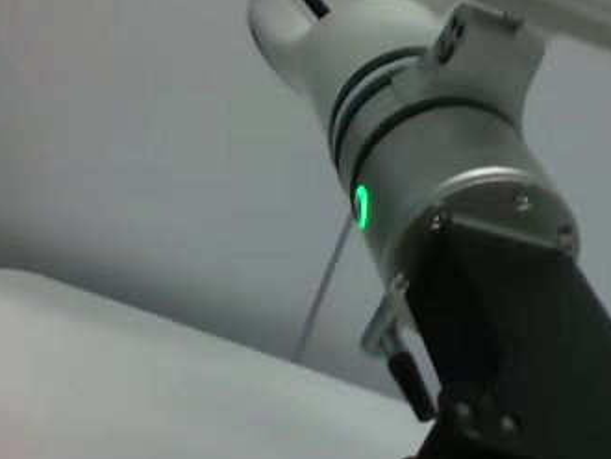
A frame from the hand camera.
how about the spot at pixel (x=380, y=402), is it farther than 37 cm from the camera
Write 1 for yes and 0 for no. -> 1
What distance separates the spot at pixel (x=23, y=384) from the camera? I need it in cm. Roughly is fine. Answer in a sentence. -> From the lens, the spot at pixel (x=23, y=384) is about 63 cm away.
In this photo, does the spot at pixel (x=250, y=352) lie less than 200 cm from the point the shot was taken from? Write 1 for yes and 0 for no. -> 1
How far does the spot at pixel (x=65, y=78) lie from the point of view of this shot? I need it in cm. Roughly is fine. Answer in a sentence. -> The spot at pixel (x=65, y=78) has a depth from the camera of 74 cm.
How far do you reckon the spot at pixel (x=184, y=245) is from the spot at pixel (x=334, y=371)? I need it in cm. Roughly is fine. Reply in plain English. -> Straight-line distance, the spot at pixel (x=184, y=245) to the spot at pixel (x=334, y=371): 14 cm.
What's the distance from my viewpoint to the spot at pixel (x=334, y=371)? I need it in cm. Roughly is fine. Answer in a sentence. -> The range from the camera to the spot at pixel (x=334, y=371) is 80 cm.
Estimate the distance from the camera to the spot at pixel (x=184, y=245). I need it in cm. Roughly is fine. Answer in a sentence. -> From the lens, the spot at pixel (x=184, y=245) is about 77 cm away.
Could you work out the distance between the spot at pixel (x=65, y=78) and the spot at pixel (x=380, y=402)? I need it in cm. Roughly is fine. Answer in a sentence. -> From the spot at pixel (x=65, y=78) to the spot at pixel (x=380, y=402) it is 30 cm.
